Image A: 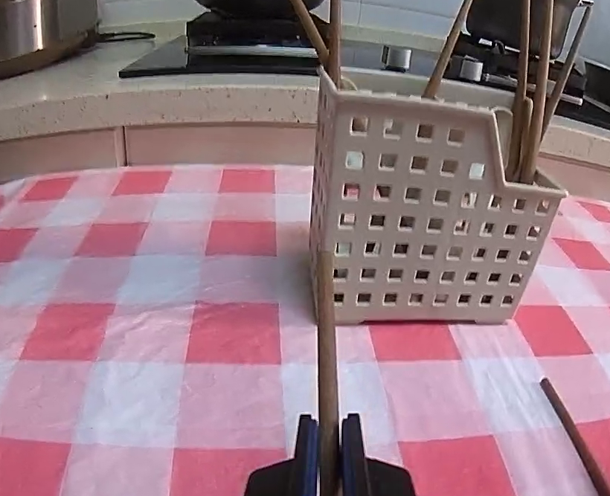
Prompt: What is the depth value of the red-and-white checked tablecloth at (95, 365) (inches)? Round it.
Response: ~10 inches

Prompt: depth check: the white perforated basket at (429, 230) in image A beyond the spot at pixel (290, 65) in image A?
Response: Nope

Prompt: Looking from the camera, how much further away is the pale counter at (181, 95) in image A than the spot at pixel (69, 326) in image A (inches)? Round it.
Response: ~7 inches

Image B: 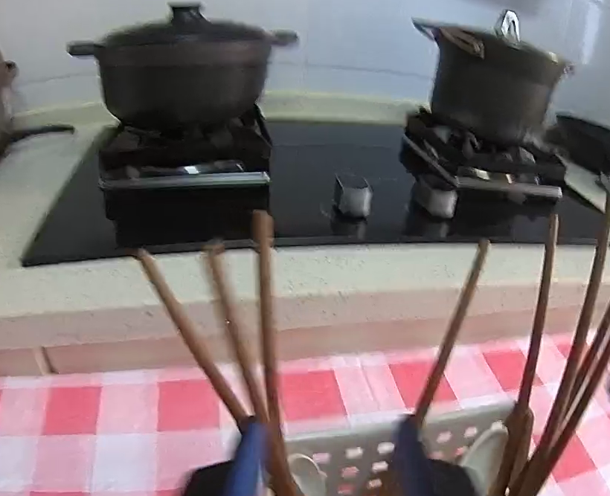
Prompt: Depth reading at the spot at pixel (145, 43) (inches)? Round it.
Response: ~18 inches

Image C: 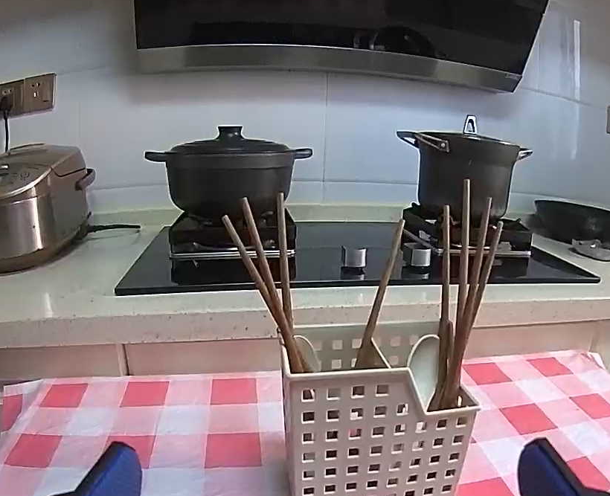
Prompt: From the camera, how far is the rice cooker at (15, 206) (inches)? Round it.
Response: ~27 inches

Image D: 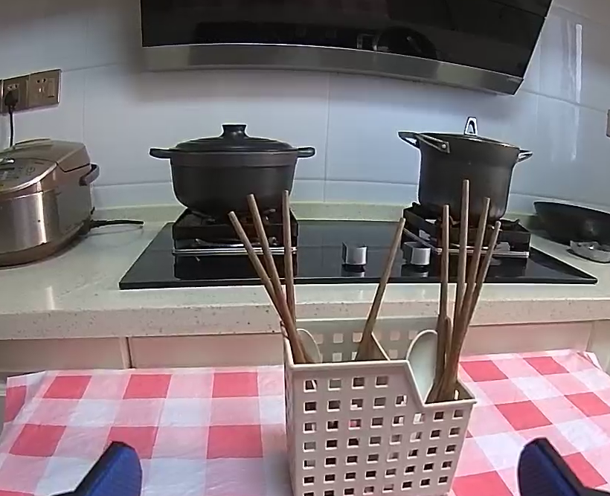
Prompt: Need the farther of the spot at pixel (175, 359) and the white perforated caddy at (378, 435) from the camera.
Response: The spot at pixel (175, 359)

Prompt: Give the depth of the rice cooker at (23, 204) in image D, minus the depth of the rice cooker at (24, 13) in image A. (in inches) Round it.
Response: 6 inches

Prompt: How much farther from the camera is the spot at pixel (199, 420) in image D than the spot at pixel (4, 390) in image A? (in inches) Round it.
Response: 10 inches

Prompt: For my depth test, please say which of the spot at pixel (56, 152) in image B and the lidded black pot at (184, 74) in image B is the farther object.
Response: The spot at pixel (56, 152) in image B

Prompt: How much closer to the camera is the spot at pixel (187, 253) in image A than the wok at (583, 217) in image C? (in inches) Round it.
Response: 24 inches

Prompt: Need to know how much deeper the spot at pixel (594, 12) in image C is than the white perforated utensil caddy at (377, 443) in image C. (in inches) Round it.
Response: ~31 inches

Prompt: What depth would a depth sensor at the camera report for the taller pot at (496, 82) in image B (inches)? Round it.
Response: ~23 inches

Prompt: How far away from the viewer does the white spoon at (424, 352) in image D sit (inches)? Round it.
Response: ~15 inches

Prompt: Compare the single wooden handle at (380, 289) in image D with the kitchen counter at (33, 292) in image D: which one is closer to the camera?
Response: The single wooden handle

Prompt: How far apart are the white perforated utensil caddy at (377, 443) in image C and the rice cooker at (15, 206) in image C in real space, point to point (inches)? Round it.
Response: ~28 inches

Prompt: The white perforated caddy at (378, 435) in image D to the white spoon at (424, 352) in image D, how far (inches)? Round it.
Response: ~4 inches

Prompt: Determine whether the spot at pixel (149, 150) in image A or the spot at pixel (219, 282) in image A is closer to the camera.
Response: The spot at pixel (219, 282) in image A

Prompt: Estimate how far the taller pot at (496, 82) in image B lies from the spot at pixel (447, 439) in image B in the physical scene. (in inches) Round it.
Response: ~21 inches

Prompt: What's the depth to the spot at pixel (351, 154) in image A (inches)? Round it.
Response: ~9 inches

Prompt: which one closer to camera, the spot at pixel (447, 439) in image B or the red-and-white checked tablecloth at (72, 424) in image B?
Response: The spot at pixel (447, 439) in image B

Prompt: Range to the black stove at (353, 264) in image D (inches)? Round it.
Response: ~27 inches

